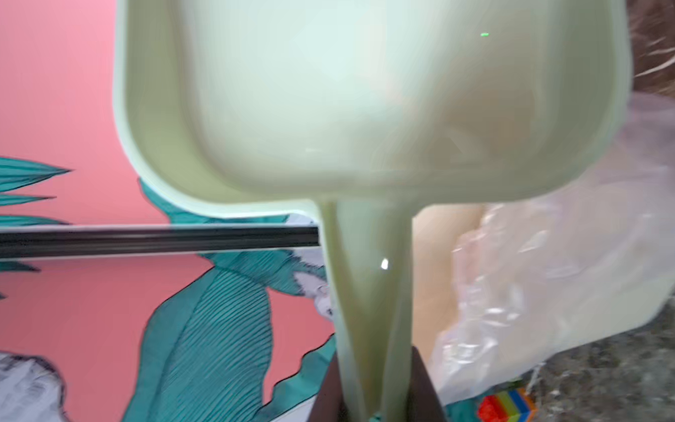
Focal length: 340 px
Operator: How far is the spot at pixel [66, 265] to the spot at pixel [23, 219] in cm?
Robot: 9.5 centimeters.
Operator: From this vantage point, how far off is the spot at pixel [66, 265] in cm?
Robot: 63.1 centimeters.
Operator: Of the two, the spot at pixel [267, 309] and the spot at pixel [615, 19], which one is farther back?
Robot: The spot at pixel [267, 309].
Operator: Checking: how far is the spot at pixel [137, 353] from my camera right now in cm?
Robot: 56.4 centimeters.
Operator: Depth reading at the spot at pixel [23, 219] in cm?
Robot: 61.5 centimeters.
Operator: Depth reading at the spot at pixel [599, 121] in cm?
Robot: 6.5 centimeters.
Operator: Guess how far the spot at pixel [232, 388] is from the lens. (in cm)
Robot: 55.6 centimeters.
